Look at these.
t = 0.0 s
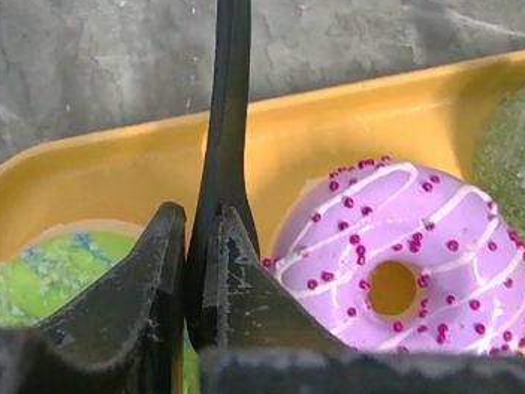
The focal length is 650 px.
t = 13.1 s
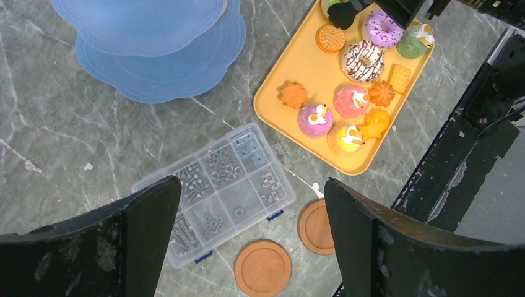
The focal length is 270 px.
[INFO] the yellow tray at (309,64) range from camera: 45cm
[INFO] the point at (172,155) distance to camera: 42cm
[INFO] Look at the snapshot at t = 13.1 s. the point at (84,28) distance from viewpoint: 31cm
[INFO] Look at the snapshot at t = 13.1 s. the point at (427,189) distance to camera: 47cm
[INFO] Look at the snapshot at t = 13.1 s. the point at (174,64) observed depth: 42cm
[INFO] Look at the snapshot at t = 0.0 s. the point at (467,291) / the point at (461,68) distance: 7cm
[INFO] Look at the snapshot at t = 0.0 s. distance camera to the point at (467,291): 16cm
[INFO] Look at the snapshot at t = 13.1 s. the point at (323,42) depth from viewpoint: 45cm
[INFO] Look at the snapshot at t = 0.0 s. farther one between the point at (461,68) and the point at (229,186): The point at (461,68)
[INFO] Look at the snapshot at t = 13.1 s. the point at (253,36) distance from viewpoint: 45cm
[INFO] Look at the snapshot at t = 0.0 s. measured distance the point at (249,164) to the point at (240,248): 8cm
